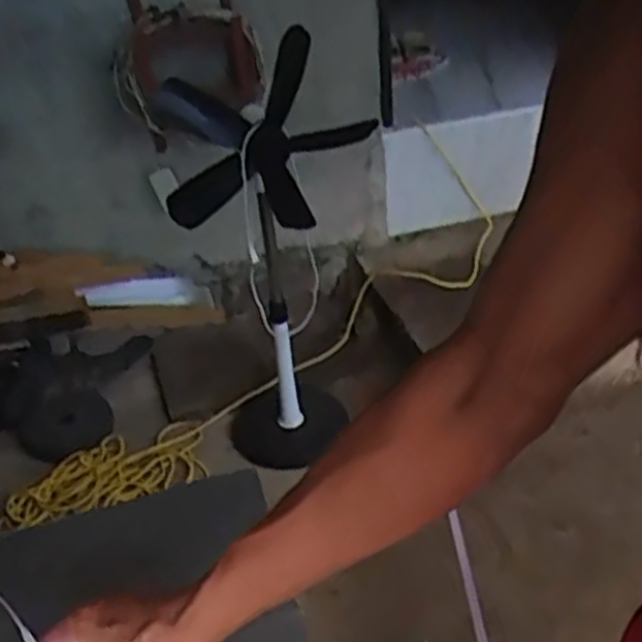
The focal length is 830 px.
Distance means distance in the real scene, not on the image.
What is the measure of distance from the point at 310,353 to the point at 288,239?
29.0cm

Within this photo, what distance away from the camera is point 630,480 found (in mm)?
1736

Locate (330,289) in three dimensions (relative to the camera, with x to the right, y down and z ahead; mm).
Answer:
(26, -83, 2188)

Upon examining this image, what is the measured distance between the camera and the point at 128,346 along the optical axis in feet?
6.911

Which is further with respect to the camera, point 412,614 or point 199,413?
point 199,413

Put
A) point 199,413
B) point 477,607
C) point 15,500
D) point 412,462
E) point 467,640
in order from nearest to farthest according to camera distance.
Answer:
point 412,462 < point 477,607 < point 467,640 < point 15,500 < point 199,413

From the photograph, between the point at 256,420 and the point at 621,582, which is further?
the point at 256,420

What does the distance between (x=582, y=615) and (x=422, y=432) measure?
1.206 m

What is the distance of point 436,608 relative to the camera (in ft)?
4.767

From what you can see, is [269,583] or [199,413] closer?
[269,583]

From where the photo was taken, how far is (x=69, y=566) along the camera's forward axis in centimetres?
73.5

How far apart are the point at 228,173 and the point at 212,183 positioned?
0.116 ft

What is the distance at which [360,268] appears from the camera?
2282 millimetres

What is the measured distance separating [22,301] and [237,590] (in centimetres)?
136.4

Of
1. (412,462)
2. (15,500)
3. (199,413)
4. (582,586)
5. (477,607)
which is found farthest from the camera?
(199,413)

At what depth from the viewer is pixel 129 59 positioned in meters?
1.613

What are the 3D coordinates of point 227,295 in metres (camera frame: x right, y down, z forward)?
(-0.236, -0.064, 2.094)

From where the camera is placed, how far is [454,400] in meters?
0.462

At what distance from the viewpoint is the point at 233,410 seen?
1986mm

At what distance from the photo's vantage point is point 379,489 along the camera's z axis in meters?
0.495

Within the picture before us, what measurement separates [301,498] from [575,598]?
4.369 ft

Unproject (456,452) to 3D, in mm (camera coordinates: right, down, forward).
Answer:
(77, 74, 469)

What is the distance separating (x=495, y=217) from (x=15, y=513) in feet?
4.648
